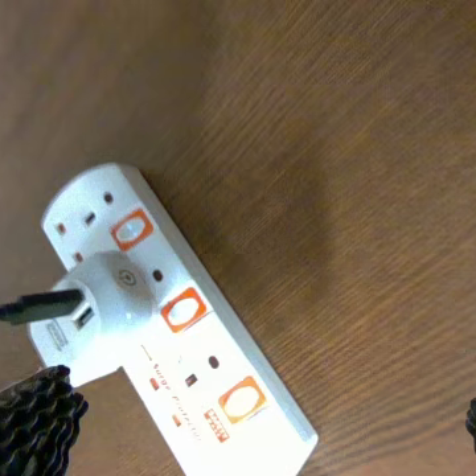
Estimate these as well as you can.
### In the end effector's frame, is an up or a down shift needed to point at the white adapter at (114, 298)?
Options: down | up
down

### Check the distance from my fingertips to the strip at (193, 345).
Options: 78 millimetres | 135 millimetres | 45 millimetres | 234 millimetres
135 millimetres

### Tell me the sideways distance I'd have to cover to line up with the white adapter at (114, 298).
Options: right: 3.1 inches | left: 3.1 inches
left: 3.1 inches

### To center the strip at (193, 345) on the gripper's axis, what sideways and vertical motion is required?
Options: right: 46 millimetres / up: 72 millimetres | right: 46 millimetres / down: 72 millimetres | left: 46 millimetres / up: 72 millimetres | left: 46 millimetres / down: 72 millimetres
left: 46 millimetres / down: 72 millimetres

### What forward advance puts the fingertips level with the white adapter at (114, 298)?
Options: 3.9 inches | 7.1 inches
3.9 inches

